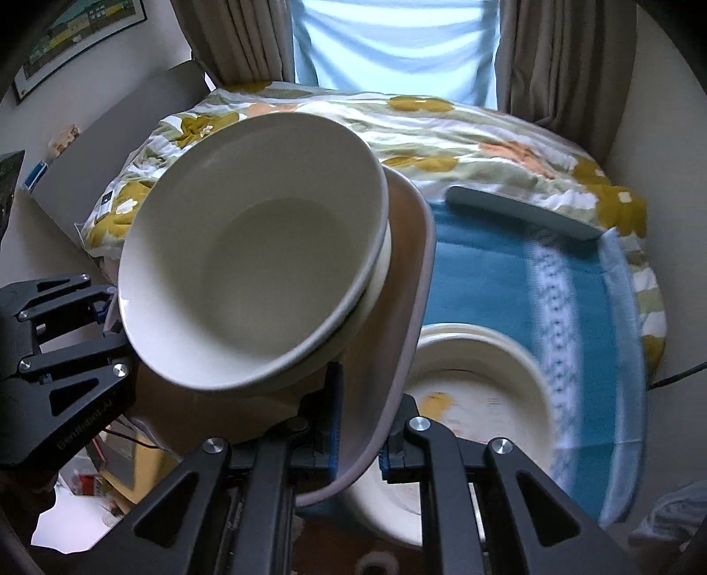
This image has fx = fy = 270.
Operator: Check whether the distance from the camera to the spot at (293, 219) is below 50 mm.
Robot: No
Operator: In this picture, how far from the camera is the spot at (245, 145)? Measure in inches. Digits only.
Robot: 4.2
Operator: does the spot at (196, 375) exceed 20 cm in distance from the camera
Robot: No
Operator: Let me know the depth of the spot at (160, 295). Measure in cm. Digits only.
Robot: 10.2
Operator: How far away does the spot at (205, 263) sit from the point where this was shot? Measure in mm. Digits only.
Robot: 127
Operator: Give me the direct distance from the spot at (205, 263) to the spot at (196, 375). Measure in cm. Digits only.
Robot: 6.9
